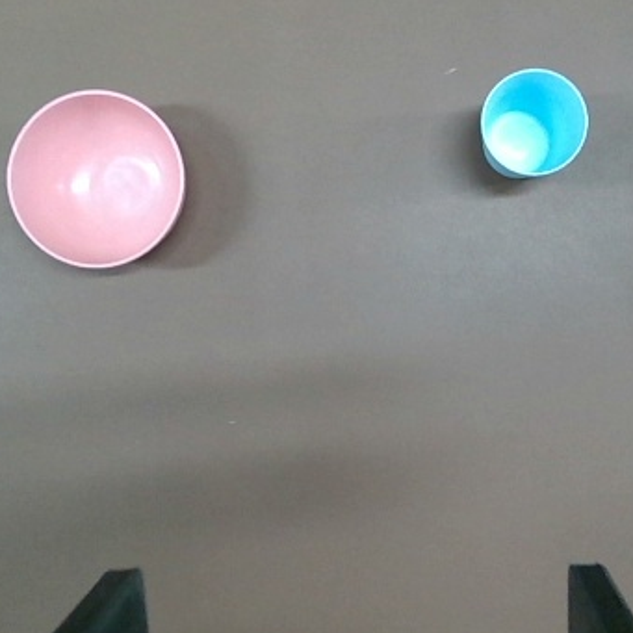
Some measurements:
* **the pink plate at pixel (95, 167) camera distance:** 59 centimetres.
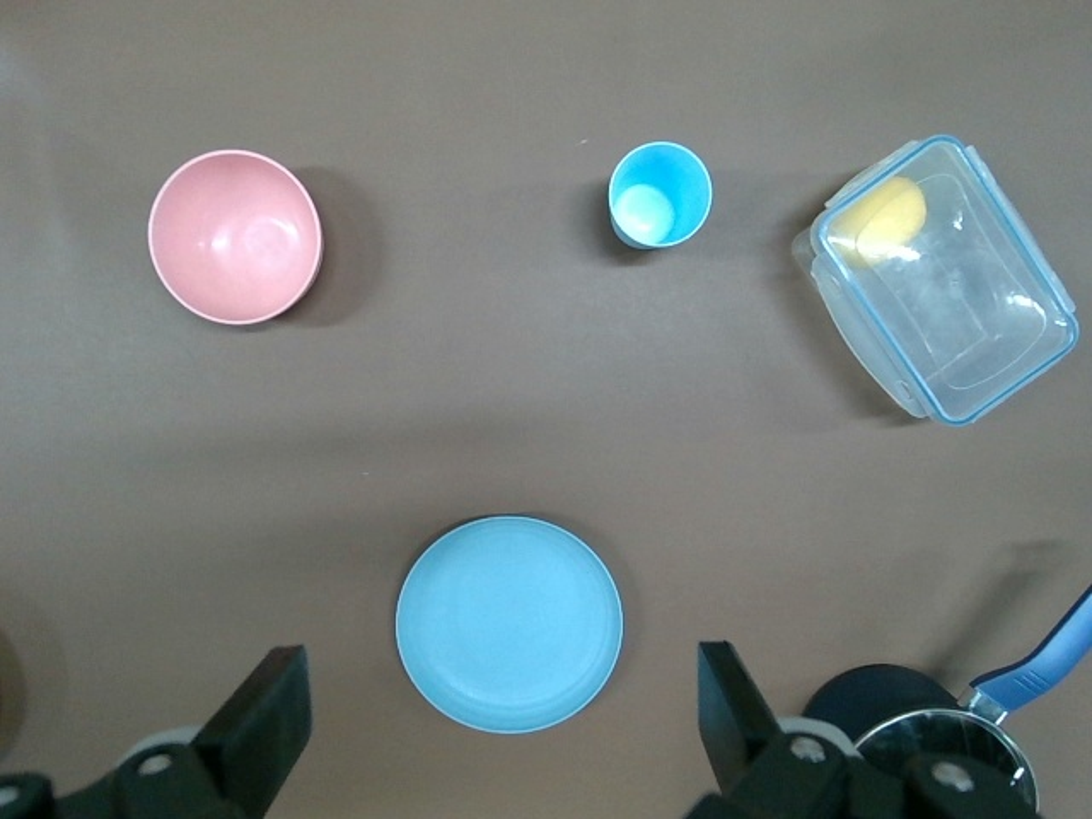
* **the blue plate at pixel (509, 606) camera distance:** 60 centimetres.
